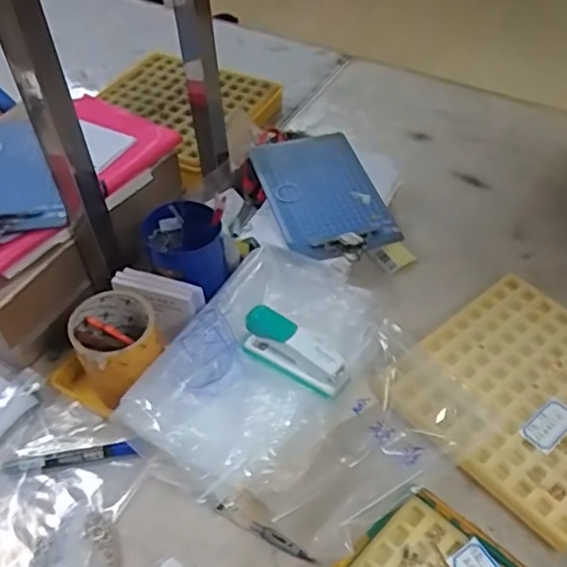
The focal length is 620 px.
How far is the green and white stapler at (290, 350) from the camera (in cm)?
65.2
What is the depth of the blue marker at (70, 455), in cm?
64.6
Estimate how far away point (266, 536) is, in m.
0.594
